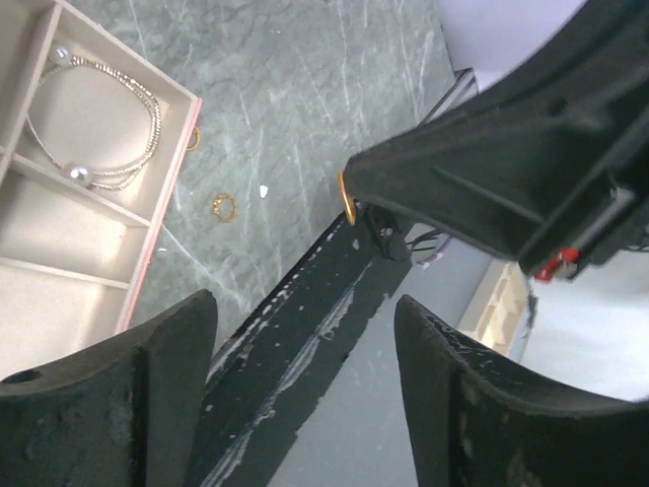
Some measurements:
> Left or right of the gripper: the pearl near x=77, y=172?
left
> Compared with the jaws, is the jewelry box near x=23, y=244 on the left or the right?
left
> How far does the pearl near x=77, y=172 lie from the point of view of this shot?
approx. 0.237 meters
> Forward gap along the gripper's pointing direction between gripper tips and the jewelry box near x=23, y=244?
approx. 0.063 meters
